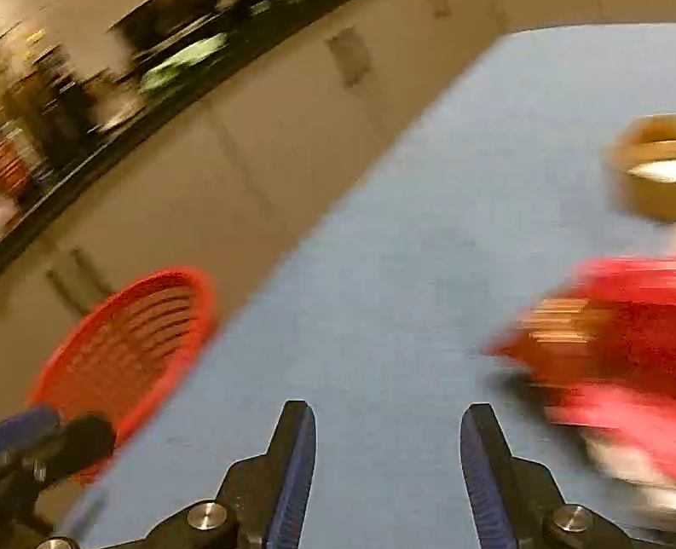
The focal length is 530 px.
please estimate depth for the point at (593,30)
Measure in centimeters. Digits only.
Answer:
47.0
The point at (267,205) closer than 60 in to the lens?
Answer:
yes
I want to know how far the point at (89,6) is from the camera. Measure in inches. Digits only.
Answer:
46.6
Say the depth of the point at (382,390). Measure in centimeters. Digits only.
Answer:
24.8
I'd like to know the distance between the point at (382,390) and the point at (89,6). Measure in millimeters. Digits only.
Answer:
1418
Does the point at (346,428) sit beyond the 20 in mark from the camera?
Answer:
no
